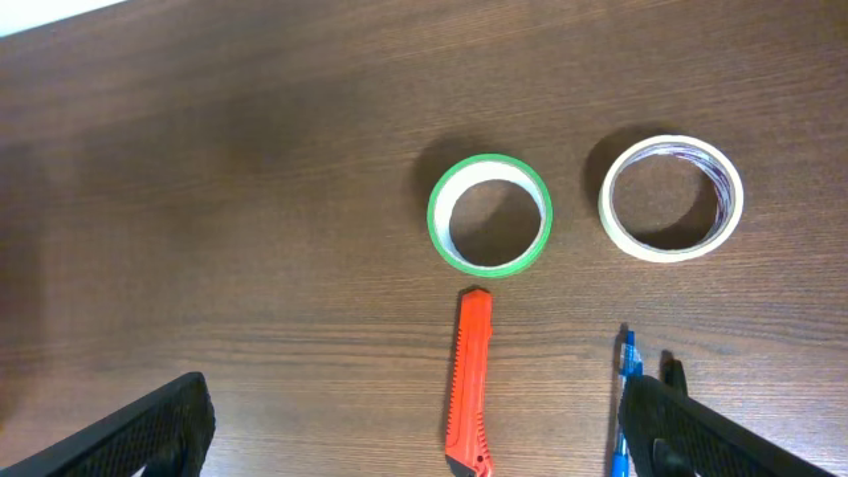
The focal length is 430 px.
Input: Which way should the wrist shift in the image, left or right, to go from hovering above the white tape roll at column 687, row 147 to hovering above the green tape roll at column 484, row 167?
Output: Left.
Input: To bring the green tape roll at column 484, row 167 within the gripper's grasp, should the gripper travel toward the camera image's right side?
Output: Yes.
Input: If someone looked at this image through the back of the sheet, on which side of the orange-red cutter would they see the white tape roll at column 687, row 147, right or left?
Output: Left.
